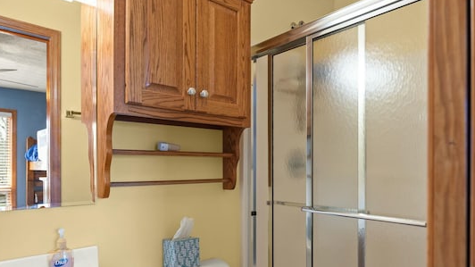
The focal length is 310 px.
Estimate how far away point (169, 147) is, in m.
1.467
